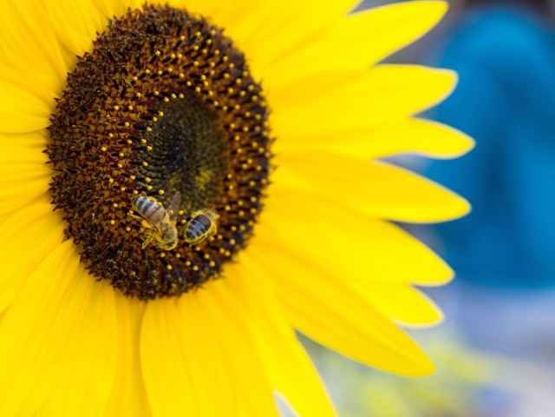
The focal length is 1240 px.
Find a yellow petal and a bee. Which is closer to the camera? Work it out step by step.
Yellow petal: pixel (386, 142), depth ≈ 30.4 cm
Bee: pixel (158, 220), depth ≈ 26.0 cm
Depths: 26.0 < 30.4
Answer: bee
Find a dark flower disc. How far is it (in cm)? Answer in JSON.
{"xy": [158, 149], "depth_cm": 27.8}
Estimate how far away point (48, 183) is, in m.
0.260
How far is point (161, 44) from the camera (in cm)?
27.5
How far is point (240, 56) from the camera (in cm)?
29.1
